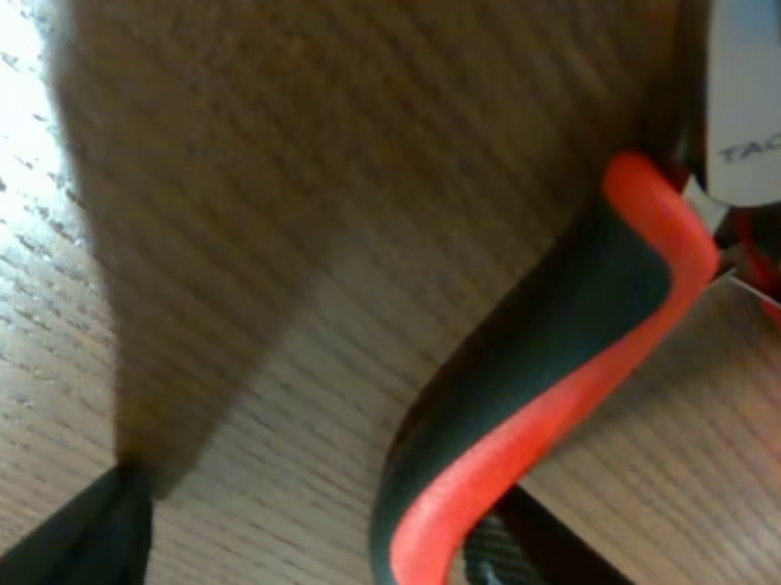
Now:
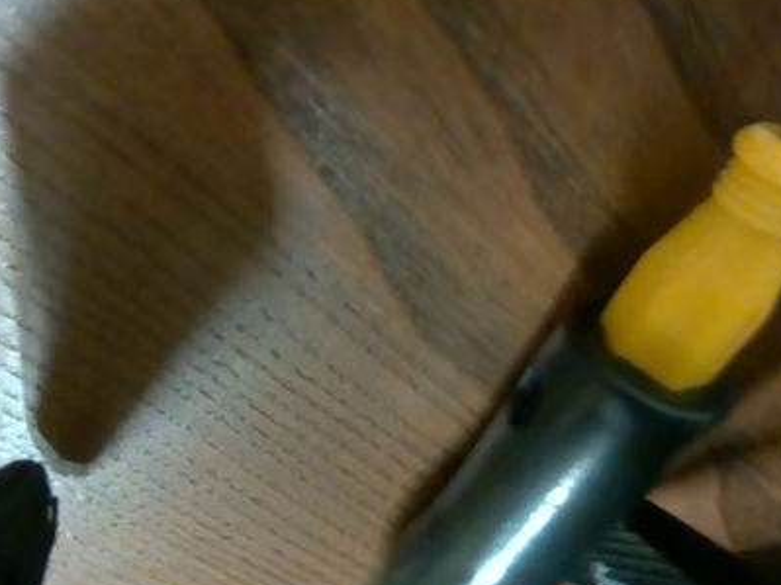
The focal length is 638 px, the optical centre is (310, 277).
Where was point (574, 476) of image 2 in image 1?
moved
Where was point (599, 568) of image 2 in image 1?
on the gripper
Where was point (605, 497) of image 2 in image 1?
on the gripper
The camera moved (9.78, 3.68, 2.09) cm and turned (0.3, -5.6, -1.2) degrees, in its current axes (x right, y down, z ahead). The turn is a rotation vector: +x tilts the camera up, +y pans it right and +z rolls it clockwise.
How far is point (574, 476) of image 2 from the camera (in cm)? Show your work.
Match in image 1: it moved, so can't triangulate
Depth by eye ≈ 6.7 cm
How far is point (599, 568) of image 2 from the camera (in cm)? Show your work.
Match in image 1: it moves with the camera, so can't triangulate
Depth by eye ≈ 8.2 cm
